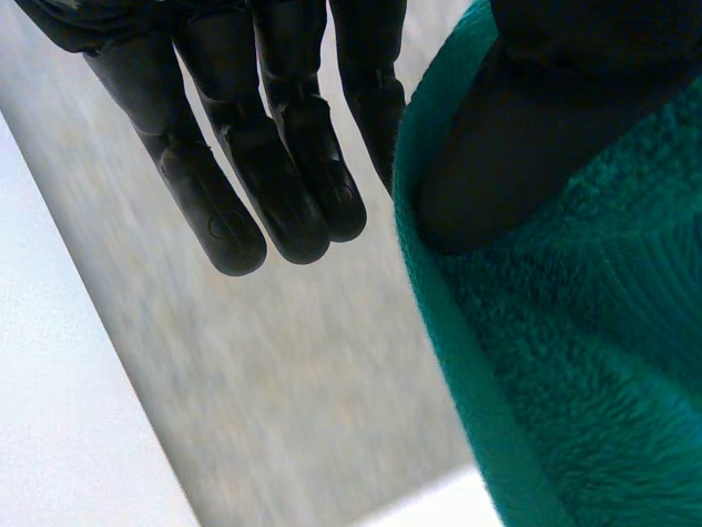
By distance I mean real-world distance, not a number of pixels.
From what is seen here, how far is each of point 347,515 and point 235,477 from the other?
0.561ft

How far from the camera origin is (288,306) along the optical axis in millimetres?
638

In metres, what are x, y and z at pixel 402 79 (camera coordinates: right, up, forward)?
(0.077, 0.279, 0.658)

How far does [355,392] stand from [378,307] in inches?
5.01

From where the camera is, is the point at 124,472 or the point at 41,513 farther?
the point at 124,472

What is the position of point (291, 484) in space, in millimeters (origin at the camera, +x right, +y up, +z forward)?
(-87, -320, 624)

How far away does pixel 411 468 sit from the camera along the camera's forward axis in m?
0.626

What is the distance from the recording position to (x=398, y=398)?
631 millimetres

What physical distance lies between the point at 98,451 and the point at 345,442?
31.6cm

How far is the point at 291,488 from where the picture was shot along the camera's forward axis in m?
0.624

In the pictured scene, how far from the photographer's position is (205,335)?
25.02 inches

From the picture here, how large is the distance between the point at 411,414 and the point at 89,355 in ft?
1.477

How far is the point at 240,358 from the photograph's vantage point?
63.4 cm

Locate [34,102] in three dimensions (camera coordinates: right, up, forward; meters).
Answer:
(-0.474, 0.242, 0.651)

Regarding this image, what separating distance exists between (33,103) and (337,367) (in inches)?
23.70

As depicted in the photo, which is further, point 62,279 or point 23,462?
point 62,279

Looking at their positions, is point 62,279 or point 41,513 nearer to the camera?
point 41,513

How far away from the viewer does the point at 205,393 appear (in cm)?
63.1

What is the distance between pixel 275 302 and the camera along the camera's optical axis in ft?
2.095

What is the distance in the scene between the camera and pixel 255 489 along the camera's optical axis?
62.3 cm

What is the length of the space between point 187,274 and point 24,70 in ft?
1.296
